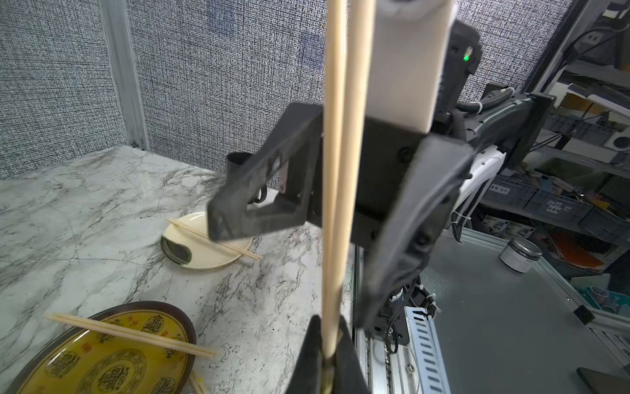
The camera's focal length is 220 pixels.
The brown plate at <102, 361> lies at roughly 23.8 cm from the camera.
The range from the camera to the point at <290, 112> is 12.2 cm.
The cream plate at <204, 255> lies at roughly 37.8 cm from the camera.
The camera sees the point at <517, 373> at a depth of 34.3 cm.
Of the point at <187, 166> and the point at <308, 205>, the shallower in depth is the point at <308, 205>.
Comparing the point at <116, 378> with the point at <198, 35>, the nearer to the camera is the point at <116, 378>.
